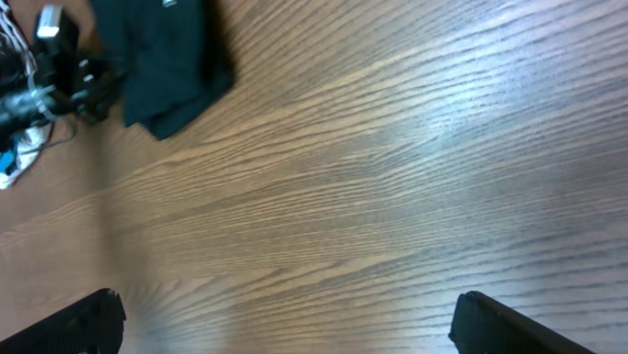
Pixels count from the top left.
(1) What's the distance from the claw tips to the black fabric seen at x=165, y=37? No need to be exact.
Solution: 15 in
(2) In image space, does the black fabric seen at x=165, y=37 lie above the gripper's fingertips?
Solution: yes
